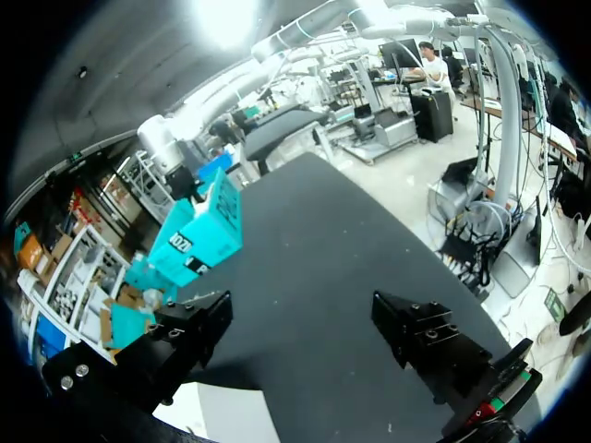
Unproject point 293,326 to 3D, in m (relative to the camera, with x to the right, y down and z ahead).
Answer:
(-0.015, 0.178, 0.320)

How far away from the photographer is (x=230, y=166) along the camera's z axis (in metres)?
1.478

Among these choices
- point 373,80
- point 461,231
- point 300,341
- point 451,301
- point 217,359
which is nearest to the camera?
point 451,301

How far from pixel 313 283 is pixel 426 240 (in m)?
0.924

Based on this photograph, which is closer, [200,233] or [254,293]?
[254,293]

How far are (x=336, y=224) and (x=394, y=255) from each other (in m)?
0.161

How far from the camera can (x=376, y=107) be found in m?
1.766

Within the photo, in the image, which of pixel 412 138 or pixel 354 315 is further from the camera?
pixel 412 138

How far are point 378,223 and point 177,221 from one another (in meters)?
0.766

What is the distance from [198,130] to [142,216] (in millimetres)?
4387

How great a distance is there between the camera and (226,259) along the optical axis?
547 mm

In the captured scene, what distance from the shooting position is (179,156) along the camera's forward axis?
49.4 centimetres

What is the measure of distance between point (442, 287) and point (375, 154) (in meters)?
1.842

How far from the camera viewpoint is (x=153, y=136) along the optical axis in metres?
0.400

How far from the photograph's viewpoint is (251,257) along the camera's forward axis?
0.505 m

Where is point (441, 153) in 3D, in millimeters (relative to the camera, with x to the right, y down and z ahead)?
(1398, -735, 1479)

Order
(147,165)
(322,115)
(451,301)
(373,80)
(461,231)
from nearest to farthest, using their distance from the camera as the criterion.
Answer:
(451,301), (461,231), (322,115), (373,80), (147,165)

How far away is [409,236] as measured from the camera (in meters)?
0.336

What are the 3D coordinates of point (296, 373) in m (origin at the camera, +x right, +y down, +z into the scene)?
(-0.008, 0.236, 0.252)

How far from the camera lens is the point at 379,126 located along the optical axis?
1709mm

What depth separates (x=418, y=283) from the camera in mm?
269

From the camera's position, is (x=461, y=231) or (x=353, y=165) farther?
(x=353, y=165)

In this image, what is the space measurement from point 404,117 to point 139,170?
4398 millimetres
